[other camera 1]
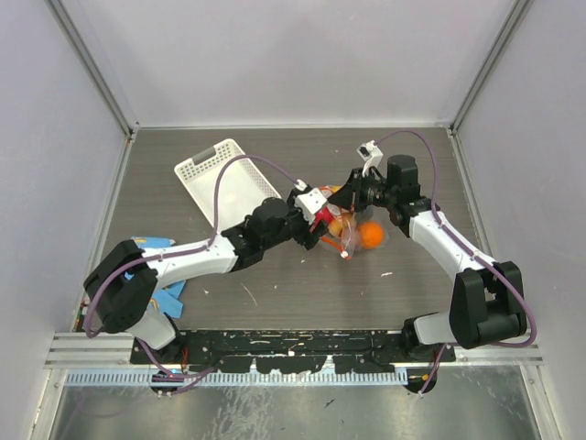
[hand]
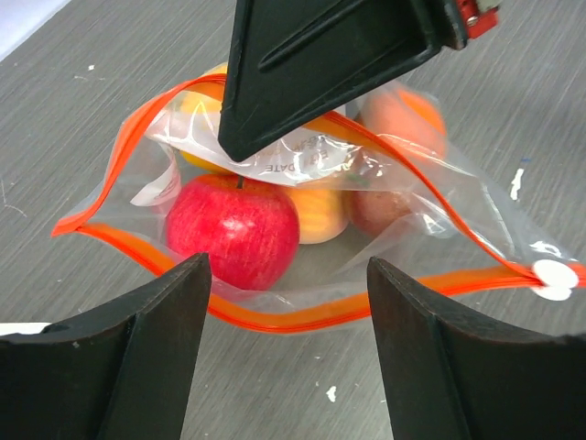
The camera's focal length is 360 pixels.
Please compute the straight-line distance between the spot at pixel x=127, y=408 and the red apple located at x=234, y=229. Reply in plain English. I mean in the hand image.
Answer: The direct distance between the spot at pixel x=127, y=408 and the red apple located at x=234, y=229 works out to 11.6 cm.
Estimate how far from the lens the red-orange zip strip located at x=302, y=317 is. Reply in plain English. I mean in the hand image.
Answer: Looking through the camera, the red-orange zip strip located at x=302, y=317 is about 18.3 cm away.
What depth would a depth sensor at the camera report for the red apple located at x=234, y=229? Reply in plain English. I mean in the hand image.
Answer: Relative to the camera, the red apple located at x=234, y=229 sits at a depth of 18.5 cm.
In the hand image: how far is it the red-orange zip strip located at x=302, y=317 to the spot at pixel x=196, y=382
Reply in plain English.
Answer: Going straight from the red-orange zip strip located at x=302, y=317 to the spot at pixel x=196, y=382 covers 14.5 cm.
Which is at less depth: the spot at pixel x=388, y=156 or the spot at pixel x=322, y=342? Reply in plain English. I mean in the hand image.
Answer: The nearer to the camera, of the spot at pixel x=388, y=156 and the spot at pixel x=322, y=342, is the spot at pixel x=388, y=156.
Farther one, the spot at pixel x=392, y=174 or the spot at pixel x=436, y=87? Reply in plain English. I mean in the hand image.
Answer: Of the spot at pixel x=392, y=174 and the spot at pixel x=436, y=87, the one with the larger depth is the spot at pixel x=436, y=87.
